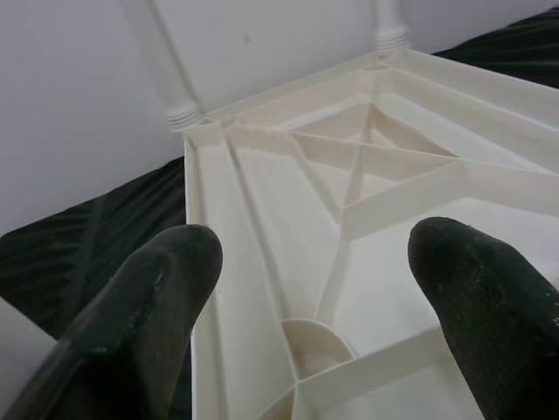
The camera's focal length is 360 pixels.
Is the camera more than 100 cm away from the spot at pixel (141, 15)? Answer yes or no.
=> No
From the camera, how far is the spot at pixel (367, 60), in centimeters? No need to be exact. Digits only.
=> 50
What's the depth to the spot at pixel (203, 113), in centimeters? No need to be exact. Digits only.
=> 49
Please report the distance between the lens and the spot at pixel (371, 38). Use centimeters. No need to be exact. Digits only.
=> 51
What depth does the camera see the spot at pixel (359, 63) at, in centimeters? No need to be exact. Digits only.
=> 49
For this image, determine the depth of the spot at pixel (231, 56). Use centimeters. No need to be exact. Digits only.
=> 48
If you measured straight from the spot at pixel (371, 38) to the spot at pixel (367, 60) with a ruler, what would you get, in centimeters? No need to be exact. Digits only.
=> 4
Tell me the distance from the camera to the spot at pixel (382, 77). Use centimeters. No need to be exact. Digits only.
=> 46
